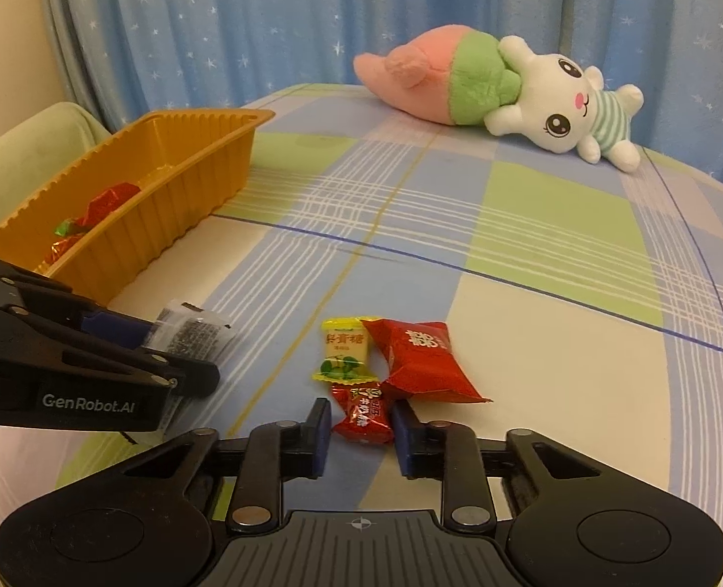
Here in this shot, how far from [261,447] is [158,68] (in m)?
1.15

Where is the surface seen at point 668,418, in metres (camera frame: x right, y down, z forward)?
(0.171, 0.066, 0.146)

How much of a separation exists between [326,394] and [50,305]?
5.79 inches

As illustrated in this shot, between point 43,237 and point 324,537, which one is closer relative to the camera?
point 324,537

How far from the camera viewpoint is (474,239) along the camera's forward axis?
0.26 m

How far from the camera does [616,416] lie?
0.15m

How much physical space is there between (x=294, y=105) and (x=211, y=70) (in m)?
0.41

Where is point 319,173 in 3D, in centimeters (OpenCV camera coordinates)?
(-4.0, -11.5, 34.3)

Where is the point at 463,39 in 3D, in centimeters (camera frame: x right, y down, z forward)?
(11.4, -28.8, 33.9)

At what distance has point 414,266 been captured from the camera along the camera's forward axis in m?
0.24

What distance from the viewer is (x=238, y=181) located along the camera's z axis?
0.32 m

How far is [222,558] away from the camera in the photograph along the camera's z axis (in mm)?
43

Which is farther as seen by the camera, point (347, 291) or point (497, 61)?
point (497, 61)

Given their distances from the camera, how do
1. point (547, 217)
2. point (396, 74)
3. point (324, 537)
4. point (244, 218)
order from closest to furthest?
point (324, 537) → point (547, 217) → point (244, 218) → point (396, 74)

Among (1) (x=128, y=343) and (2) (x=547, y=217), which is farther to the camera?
(2) (x=547, y=217)

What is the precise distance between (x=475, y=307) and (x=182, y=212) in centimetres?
22.8

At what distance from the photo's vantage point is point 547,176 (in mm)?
327

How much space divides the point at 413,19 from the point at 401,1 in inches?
1.64

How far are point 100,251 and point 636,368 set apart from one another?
34.3 cm

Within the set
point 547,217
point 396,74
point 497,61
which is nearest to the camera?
point 547,217

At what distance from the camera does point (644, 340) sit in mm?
185

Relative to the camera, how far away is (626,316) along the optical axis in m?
0.20

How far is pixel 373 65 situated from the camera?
44.7 cm
